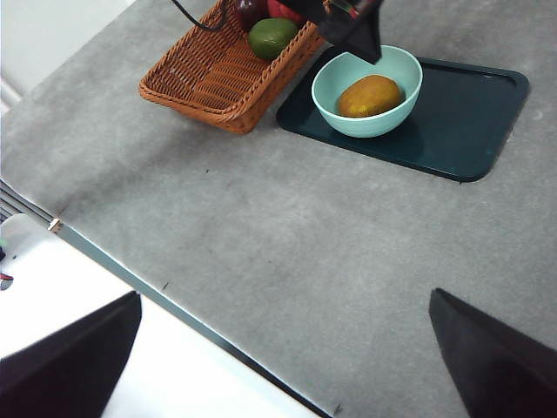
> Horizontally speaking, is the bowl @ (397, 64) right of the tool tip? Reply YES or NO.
YES.
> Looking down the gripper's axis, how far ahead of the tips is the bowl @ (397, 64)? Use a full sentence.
Projected onto the approach axis, the distance from the fingertips to the bowl @ (397, 64) comes to 37.8 centimetres.
